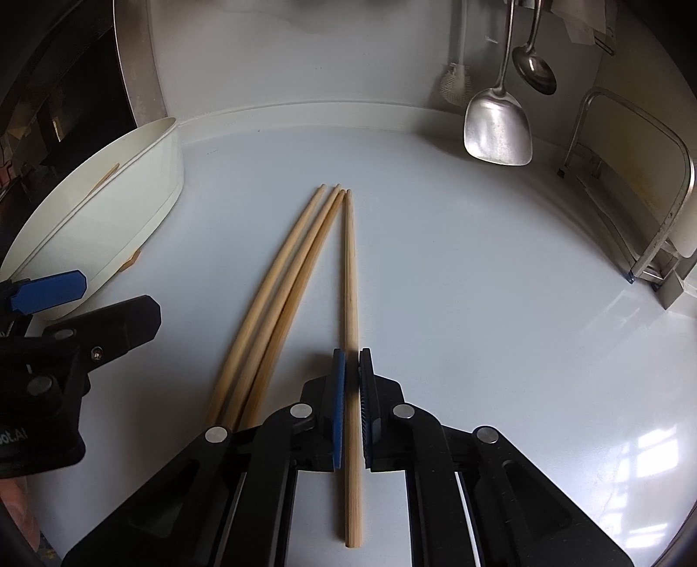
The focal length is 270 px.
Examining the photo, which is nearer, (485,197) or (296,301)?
(296,301)

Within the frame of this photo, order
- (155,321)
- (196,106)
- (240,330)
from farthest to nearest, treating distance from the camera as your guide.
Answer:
1. (196,106)
2. (240,330)
3. (155,321)

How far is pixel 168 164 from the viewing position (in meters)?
0.18

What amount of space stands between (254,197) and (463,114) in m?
0.30

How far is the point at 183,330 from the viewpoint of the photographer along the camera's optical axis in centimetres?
14.2

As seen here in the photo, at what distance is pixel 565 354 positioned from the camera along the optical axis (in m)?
0.13

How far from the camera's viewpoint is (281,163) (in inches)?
10.43

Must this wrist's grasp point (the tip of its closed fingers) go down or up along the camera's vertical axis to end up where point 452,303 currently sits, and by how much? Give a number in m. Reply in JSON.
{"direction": "up", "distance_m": 0.032}

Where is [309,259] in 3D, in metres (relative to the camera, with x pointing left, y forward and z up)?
(0.026, 0.170, 0.024)

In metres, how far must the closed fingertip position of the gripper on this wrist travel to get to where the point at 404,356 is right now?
0.03

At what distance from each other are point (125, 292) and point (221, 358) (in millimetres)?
121

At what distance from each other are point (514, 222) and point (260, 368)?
0.768 feet

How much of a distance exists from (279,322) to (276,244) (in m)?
0.07

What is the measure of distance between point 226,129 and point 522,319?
474mm

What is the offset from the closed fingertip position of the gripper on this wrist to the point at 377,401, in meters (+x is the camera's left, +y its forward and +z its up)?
(-0.008, -0.045, 0.002)

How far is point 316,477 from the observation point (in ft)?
0.32

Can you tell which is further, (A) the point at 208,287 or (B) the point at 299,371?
(A) the point at 208,287

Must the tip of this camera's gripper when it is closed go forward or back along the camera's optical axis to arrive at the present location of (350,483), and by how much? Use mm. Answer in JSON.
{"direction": "back", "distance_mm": 33}

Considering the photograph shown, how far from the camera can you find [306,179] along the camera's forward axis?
0.786 ft

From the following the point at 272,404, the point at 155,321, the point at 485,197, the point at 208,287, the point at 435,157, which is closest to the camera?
the point at 155,321

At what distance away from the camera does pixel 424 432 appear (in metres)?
0.07

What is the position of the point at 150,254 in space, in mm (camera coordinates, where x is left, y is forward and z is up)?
(174, 186, 37)

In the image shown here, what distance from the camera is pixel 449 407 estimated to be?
0.12m

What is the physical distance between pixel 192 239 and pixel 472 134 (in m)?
0.31

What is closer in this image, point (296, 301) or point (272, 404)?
point (272, 404)

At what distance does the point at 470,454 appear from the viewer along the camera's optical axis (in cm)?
6.2

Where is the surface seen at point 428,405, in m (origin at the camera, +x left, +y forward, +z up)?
(-0.038, 0.118, -0.052)
